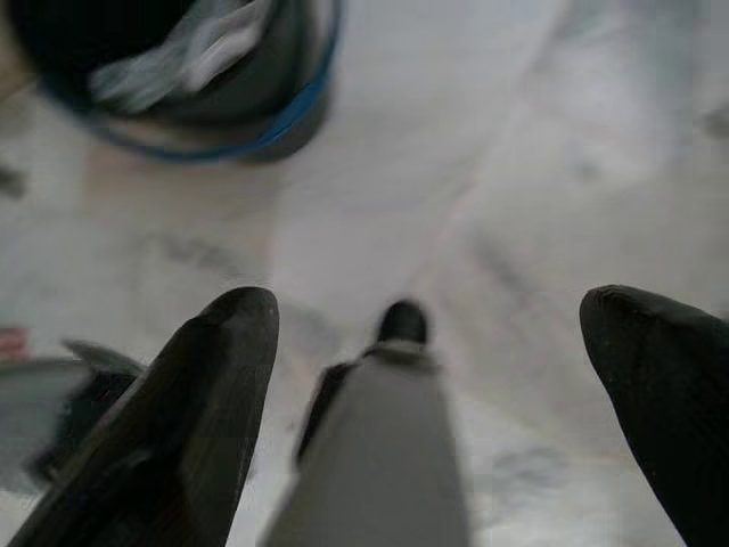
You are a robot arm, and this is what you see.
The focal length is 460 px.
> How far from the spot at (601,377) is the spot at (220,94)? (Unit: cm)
It comes to 38.4 cm.
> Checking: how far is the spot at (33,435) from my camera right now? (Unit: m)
I'd say 0.304 m.
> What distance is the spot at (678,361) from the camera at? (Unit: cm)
Looks like 6.8 cm.
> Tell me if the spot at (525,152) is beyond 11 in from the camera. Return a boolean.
true
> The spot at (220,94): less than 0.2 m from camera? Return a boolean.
false
